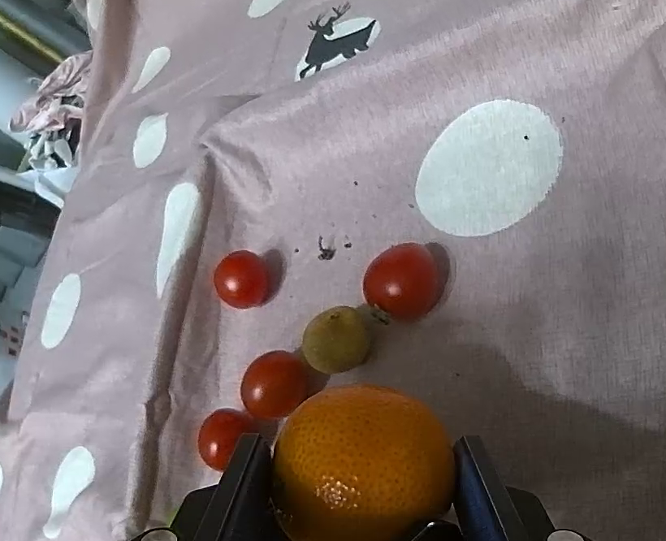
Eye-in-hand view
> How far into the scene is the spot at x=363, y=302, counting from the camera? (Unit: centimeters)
The spot at x=363, y=302 sits about 21.0cm away.
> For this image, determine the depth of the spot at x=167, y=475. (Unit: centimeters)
It's about 21.1cm away.
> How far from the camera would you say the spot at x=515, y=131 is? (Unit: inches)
8.0in.
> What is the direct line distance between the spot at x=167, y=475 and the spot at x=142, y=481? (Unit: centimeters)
Roughly 1.3cm.
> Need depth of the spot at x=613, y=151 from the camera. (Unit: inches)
I'd say 6.5in.
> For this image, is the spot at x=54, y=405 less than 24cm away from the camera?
No
